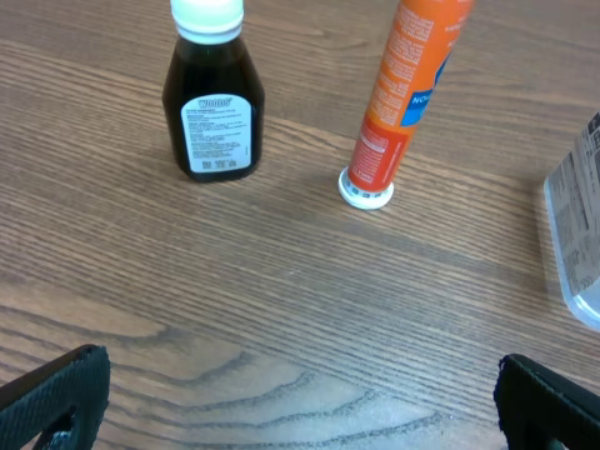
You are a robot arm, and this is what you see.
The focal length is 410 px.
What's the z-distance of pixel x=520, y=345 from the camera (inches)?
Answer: 8.2
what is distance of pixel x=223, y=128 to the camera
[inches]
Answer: 8.3
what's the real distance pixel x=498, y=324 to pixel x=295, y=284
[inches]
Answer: 4.3
